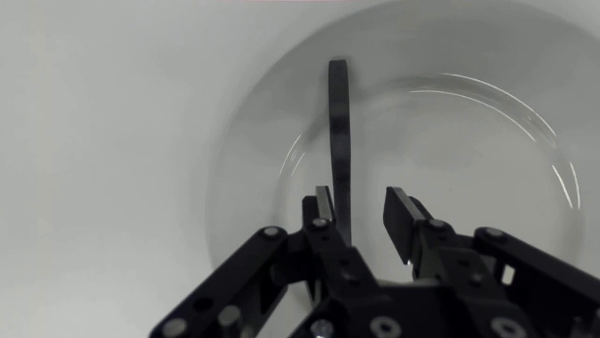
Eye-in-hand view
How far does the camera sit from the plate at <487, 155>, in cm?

19.3 cm.

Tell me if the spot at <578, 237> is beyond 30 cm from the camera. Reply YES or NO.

NO.

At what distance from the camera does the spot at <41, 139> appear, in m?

0.238 m.

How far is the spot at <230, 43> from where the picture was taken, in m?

0.209 m.

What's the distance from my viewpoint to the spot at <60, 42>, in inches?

8.9 in.

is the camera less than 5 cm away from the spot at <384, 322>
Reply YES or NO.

NO.

